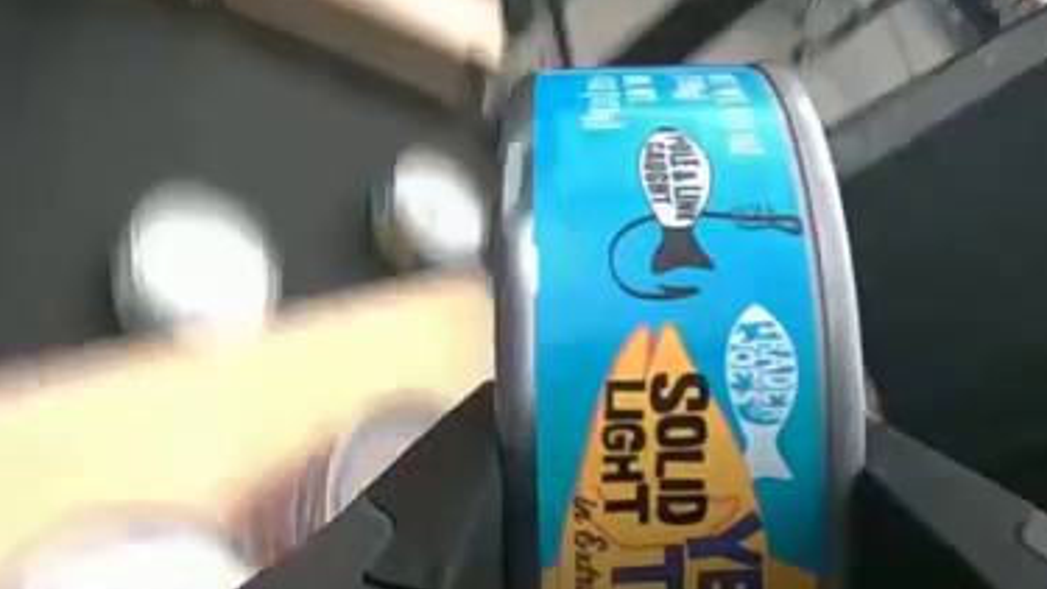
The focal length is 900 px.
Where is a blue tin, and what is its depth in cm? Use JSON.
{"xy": [660, 434], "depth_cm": 8.2}
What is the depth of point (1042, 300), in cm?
127.8
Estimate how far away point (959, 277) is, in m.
1.357
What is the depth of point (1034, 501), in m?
1.246
